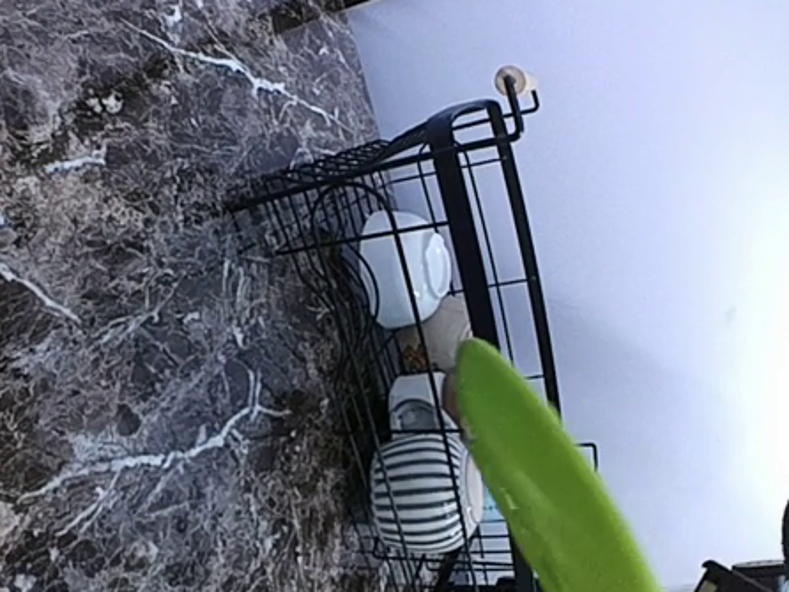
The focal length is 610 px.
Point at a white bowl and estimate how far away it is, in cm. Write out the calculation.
Pixel: (390, 290)
Endpoints: (405, 212), (405, 326)
Span in the image = 326 − 212 = 114 px
Physical span ≈ 10.0 cm
Distance from the camera = focal length × physical span / span in the image = 610 × 10.0 / 114 = 53.5 cm
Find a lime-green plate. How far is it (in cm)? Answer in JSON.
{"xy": [570, 532], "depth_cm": 14.4}
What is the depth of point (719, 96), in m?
0.551
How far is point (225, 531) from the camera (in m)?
0.353
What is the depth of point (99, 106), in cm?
28.8
